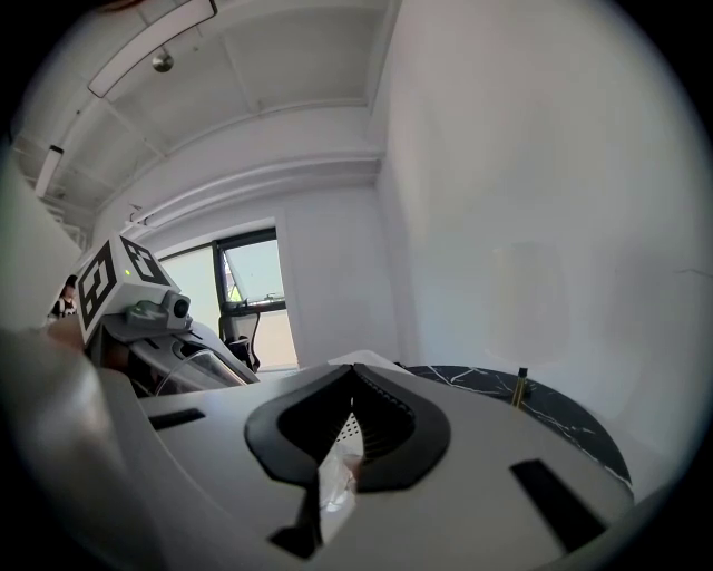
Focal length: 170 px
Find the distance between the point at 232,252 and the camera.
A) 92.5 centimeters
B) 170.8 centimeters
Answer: B) 170.8 centimeters
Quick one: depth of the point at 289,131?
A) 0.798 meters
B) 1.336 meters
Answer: B) 1.336 meters
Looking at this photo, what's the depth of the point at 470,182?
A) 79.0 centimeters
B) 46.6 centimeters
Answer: B) 46.6 centimeters
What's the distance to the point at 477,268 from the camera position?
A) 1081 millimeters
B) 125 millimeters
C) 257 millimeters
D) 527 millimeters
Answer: D) 527 millimeters
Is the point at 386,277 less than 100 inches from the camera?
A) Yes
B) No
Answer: A) Yes
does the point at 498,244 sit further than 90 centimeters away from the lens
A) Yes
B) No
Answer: B) No
